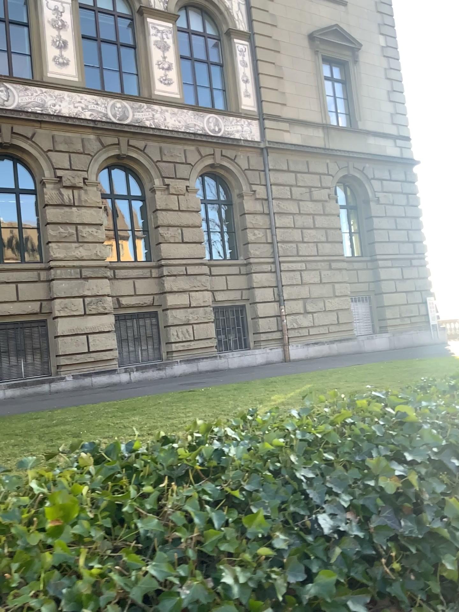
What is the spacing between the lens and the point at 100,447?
150 centimetres

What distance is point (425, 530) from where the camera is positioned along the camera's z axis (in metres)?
1.21

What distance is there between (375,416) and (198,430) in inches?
23.1

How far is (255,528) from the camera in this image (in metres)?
1.10

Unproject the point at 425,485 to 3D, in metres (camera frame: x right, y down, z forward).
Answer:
(0.52, 0.49, 1.32)

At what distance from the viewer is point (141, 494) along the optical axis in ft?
4.08

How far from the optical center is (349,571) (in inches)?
42.2

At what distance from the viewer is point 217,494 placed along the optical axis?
1.23m

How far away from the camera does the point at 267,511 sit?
45.7 inches

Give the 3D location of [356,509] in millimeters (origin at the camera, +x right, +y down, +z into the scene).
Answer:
(311, 510, 1230)

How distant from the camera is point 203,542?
1.09 metres

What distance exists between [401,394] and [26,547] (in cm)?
145

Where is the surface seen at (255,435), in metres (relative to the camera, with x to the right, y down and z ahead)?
(0.08, 0.42, 1.55)

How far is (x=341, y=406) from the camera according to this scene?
5.87 feet

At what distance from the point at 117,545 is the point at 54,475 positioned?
29 centimetres
